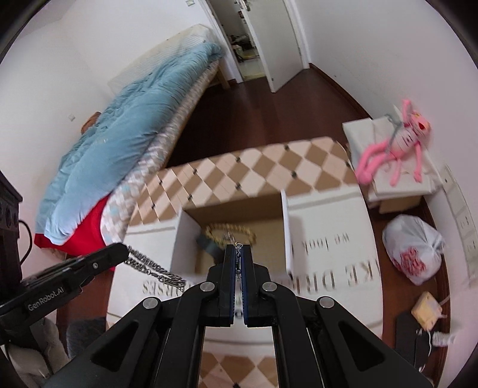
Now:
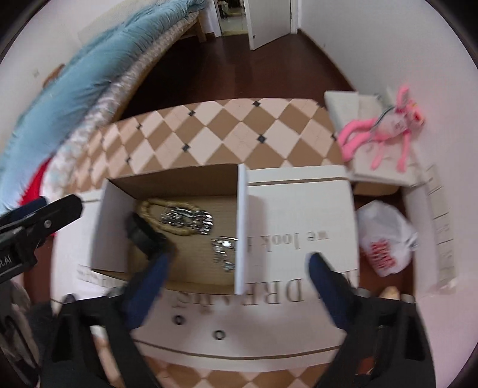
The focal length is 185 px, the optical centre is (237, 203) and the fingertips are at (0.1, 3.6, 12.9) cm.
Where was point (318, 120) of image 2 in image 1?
[333, 153]
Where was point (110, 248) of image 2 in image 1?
[184, 260]
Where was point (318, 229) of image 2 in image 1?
[342, 234]
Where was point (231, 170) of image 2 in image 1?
[275, 199]
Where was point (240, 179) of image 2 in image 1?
[283, 202]
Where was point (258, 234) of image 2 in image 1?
[298, 241]
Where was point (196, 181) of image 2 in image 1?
[248, 209]
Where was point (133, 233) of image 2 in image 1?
[207, 246]
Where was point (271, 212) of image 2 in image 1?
[306, 225]
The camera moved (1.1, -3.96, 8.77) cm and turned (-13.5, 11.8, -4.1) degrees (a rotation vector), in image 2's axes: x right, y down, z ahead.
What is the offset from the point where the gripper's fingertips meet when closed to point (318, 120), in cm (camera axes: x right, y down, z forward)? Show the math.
Same point in image 1: (333, 153)
Lens distortion: too large to triangulate
Depth ≈ 27.1 cm
Right of the camera ≈ 13.7 cm
Down from the camera ≈ -14.2 cm
From the fingertips = (right, down, depth) - fingertips = (13.7, -14.2, 27.1) - (0.1, 3.6, 12.9) = (13.6, -17.8, 14.2) cm
Between the fingers? no
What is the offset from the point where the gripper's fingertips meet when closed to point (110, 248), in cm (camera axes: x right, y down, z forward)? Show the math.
Same point in image 1: (184, 260)
Lens distortion: too large to triangulate
Depth ≈ 19.4 cm
Right of the camera ≈ -16.6 cm
Down from the camera ≈ 5.9 cm
From the fingertips = (right, down, depth) - fingertips = (-16.6, 5.9, 19.4) - (0.1, 3.6, 12.9) = (-16.7, 2.3, 6.5) cm
Between the fingers? no
